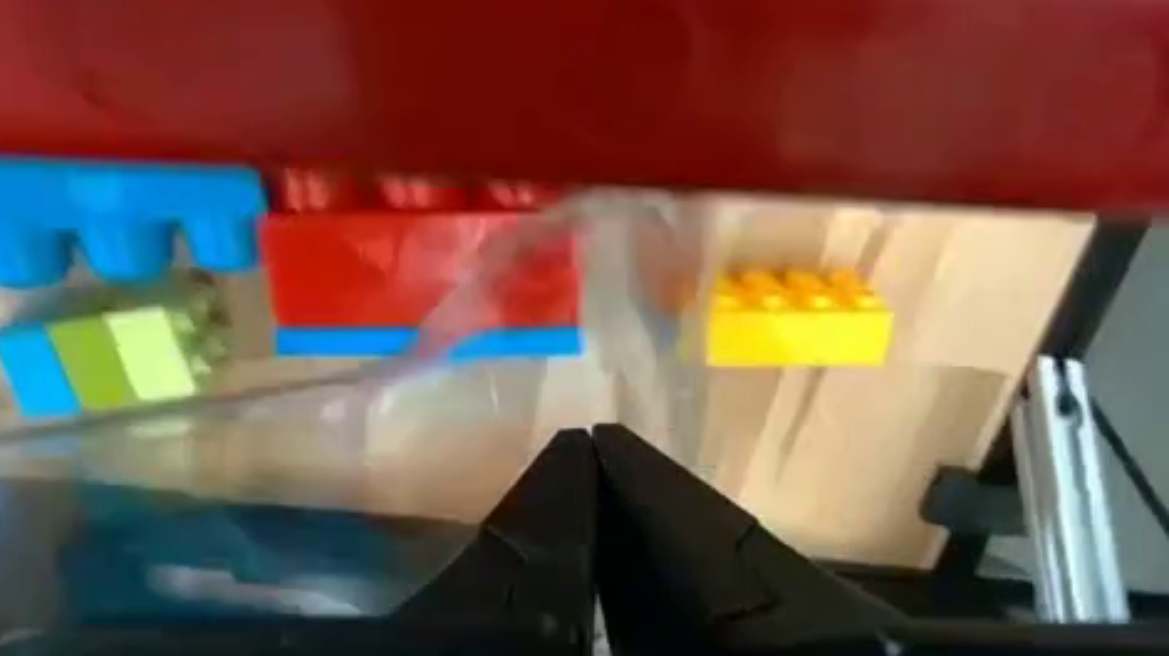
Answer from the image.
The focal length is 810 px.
> relative to the green block located at column 85, row 342, is the red block located at column 345, row 288 left or right in the picture? Return JSON.
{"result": "right"}
> Which direction must the yellow block located at column 801, row 318 be moved, horizontally, to be centred in the photograph? Return JSON.
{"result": "left"}
> Would you say the yellow block located at column 801, row 318 is wider than 2 centimetres? Return JSON.
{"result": true}
